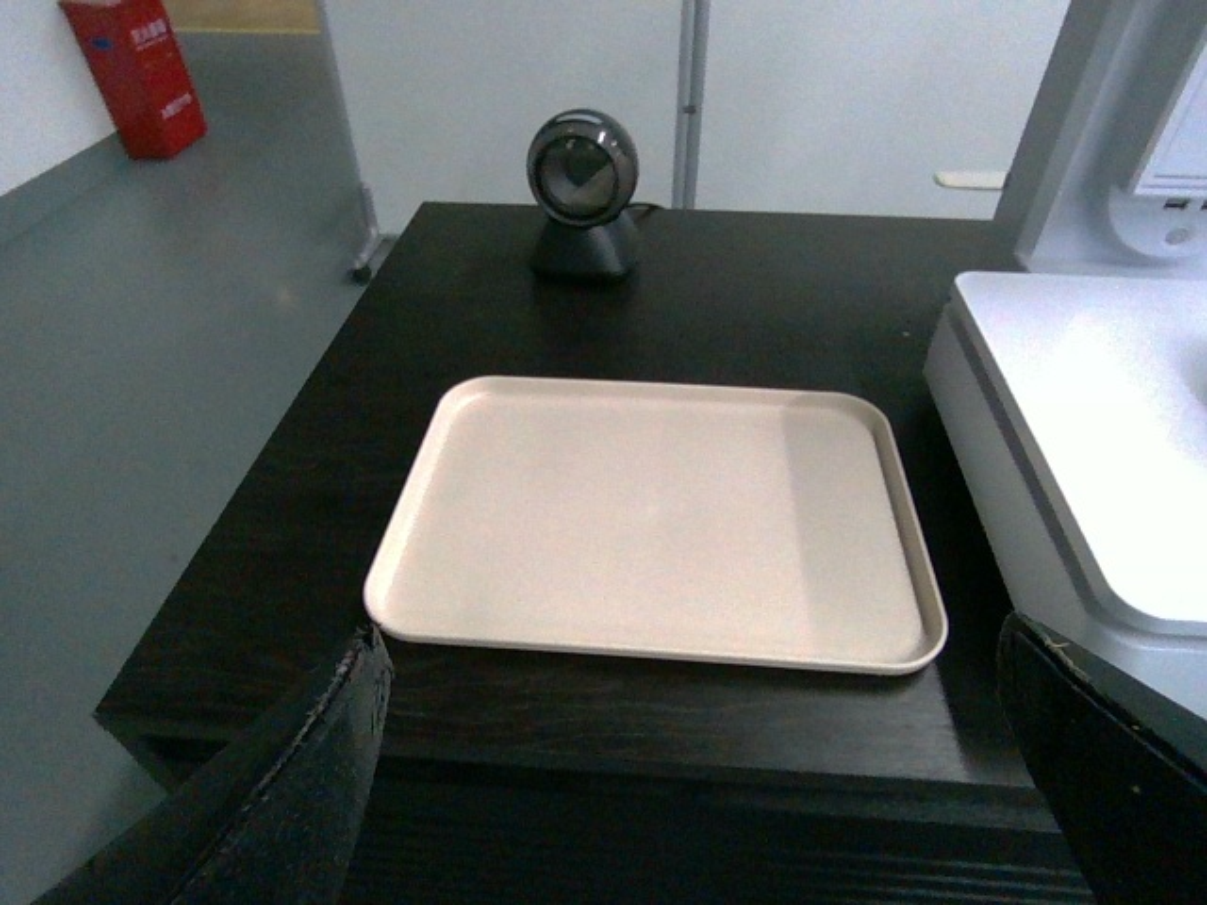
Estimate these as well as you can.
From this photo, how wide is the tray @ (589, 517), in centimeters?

About 30.3 cm, judging by the image.

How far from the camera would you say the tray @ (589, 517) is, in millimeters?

About 456 mm from the camera.

